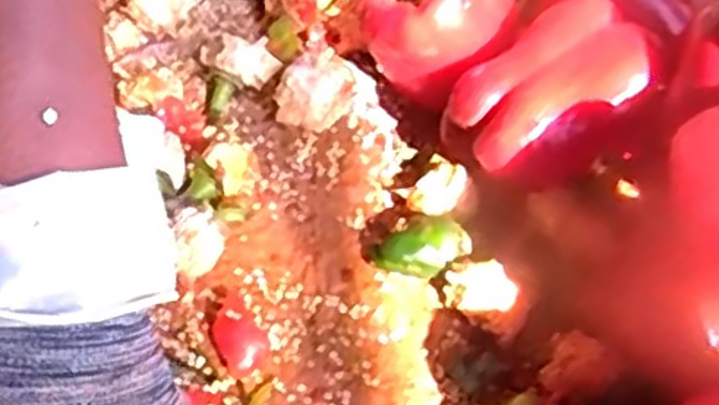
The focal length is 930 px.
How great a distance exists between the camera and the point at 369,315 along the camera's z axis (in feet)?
1.67

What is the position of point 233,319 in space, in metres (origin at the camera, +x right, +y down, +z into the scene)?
(-0.066, 0.061, 0.480)

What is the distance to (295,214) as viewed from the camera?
0.55m

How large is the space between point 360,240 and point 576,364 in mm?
139

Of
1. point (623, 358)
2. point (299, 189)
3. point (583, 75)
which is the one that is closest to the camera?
point (623, 358)

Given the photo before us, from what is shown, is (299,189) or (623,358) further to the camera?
(299,189)

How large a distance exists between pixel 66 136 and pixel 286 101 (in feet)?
1.05

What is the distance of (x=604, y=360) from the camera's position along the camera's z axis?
46.5 centimetres

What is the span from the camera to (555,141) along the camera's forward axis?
522mm

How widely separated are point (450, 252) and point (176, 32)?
0.822 feet

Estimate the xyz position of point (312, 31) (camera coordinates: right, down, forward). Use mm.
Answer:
(-32, -113, 627)

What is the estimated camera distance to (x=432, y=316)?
513 mm

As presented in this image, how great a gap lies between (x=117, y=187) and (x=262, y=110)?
342 mm

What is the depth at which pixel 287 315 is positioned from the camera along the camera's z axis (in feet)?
1.65

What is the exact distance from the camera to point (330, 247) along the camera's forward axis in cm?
53.5

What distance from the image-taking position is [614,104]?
0.51 metres

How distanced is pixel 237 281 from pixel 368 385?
93 millimetres

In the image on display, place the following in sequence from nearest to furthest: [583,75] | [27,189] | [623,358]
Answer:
[27,189], [623,358], [583,75]

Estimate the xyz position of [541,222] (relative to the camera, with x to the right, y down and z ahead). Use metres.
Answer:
(0.098, 0.012, 0.524)

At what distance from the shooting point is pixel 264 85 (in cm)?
59.7

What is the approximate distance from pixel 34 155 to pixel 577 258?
329 mm

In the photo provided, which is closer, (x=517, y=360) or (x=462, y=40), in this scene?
(x=517, y=360)
